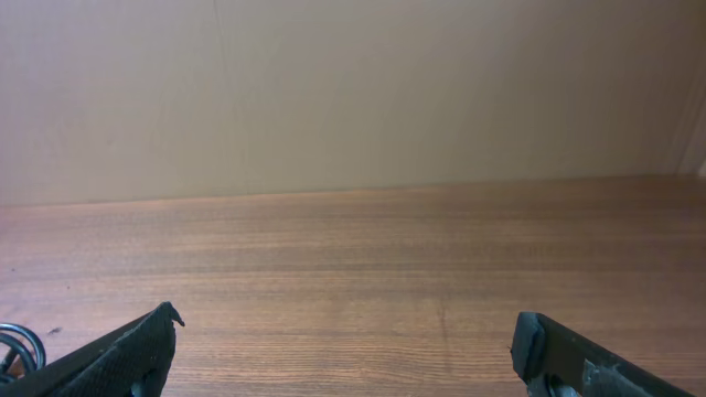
Prompt: How far away from the viewer does the spot at [633, 176] sit (metres)? Leave out the unit.
Response: 0.59

Prompt: Depth of the spot at [655, 45] from the viewer (metres)? Leave out the unit.
Response: 0.52

Prompt: Distance from camera: which is greater, the spot at [458, 141] or the spot at [535, 227]?
Response: spot at [458, 141]

Prompt: What is the true 3D distance from the spot at [458, 141] to the spot at [484, 254] (metres)? Leave out the unit.
Response: 0.23

Prompt: Need to know the nearer one: the spot at [273, 47] or the spot at [484, 254].
Response: spot at [484, 254]

Prompt: Estimate the distance between the camera and the spot at [178, 132]. Answer in metres. Leave out the unit.
Response: 0.61

Prompt: For the log: distance between the spot at [178, 132] and the spot at [655, 45] (metres)? Leave out the unit.
Response: 0.75

Prompt: Not the pixel distance, the real one: how far is the spot at [535, 227] from the spot at [633, 176] (metres)? Leave out the unit.
Response: 0.27

